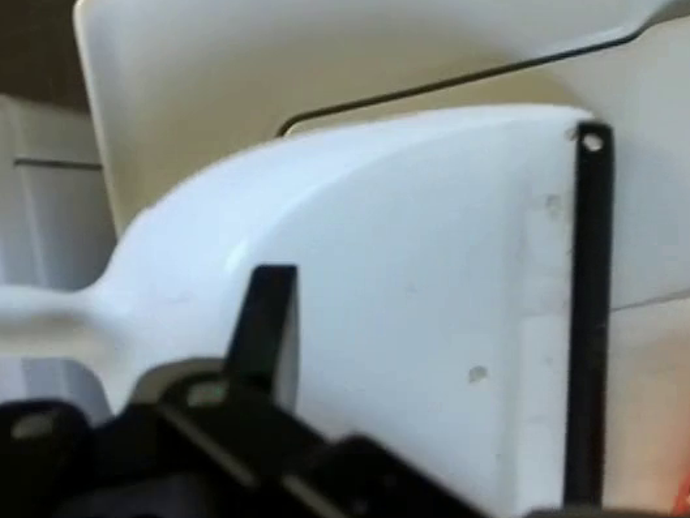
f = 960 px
Estimate the camera's range to the spot at pixel (648, 28).
Answer: ~17.1 inches
Find the depth of the spot at pixel (386, 72).
Answer: ~18.0 inches
Distance from the spot at pixel (573, 257) to the white dustpan @ (393, 283)?
Answer: ~3.3 inches
If I'm looking through this camera, how far away is the spot at pixel (132, 141)?
Answer: ~19.0 inches
From this vantage point, how far off is the white dustpan @ (393, 283)?
Answer: ~17.8 inches
